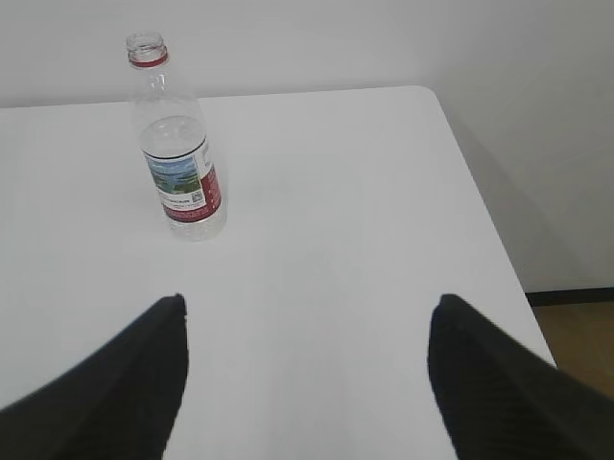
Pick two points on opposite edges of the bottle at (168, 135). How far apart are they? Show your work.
Actual span ≈ 5.9 cm
Edge pixels: (140, 144), (204, 125)
Span in the image = sqrt((204 - 140)^2 + (144 - 125)^2) = 67 px
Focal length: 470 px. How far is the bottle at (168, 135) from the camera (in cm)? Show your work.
Depth = focal length * actual span / span in the image = 470 * 5.9 / 67 = 41.4 cm
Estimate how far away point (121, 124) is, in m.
0.653
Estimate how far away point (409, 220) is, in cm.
53.5
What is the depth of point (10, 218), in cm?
54.1
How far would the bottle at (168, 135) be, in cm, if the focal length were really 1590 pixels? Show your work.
Depth = focal length * actual span / span in the image = 1590 * 5.9 / 67 = 140.0 cm
